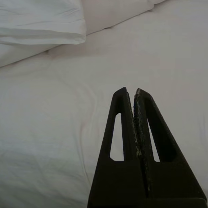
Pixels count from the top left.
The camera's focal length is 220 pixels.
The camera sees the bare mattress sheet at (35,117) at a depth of 374 mm.
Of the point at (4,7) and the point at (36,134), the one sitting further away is the point at (4,7).
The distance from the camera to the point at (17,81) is 437 mm.
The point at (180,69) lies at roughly 426 mm from the camera.
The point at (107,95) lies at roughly 393 mm from the camera.
